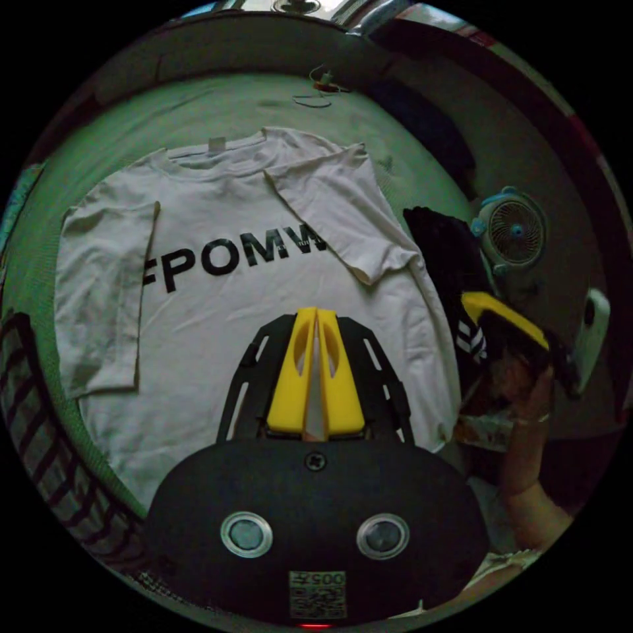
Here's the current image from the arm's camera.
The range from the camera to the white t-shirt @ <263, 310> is 9.6 in.
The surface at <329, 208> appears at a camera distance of 12.0 in.
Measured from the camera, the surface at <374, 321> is 11.9 in away.
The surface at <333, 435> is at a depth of 2.5 in.
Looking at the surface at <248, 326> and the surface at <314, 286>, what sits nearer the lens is the surface at <248, 326>.
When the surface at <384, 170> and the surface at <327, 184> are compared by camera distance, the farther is the surface at <384, 170>.
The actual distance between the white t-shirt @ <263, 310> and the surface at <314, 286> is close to 3.3 in.
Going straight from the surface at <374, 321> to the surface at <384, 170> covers 18.9 in.
